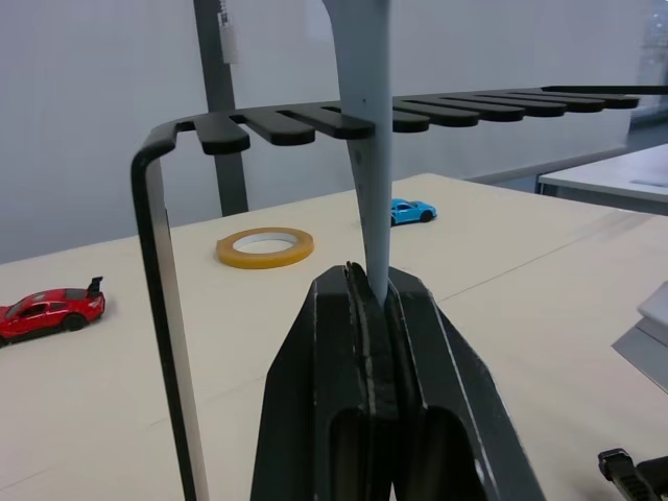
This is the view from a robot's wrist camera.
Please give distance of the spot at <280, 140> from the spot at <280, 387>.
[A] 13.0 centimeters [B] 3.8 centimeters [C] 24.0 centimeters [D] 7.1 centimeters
B
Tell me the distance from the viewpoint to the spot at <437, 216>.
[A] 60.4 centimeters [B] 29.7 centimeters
A
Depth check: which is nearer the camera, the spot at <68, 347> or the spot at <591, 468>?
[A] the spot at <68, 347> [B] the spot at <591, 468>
B
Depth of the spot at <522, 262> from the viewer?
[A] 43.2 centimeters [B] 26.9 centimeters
A
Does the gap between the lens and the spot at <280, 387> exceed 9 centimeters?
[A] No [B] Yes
A
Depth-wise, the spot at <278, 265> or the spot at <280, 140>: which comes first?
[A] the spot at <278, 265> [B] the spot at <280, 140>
B
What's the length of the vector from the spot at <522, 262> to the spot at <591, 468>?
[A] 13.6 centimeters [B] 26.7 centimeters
B
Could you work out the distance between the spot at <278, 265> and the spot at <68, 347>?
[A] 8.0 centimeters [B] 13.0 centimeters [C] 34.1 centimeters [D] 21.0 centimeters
D
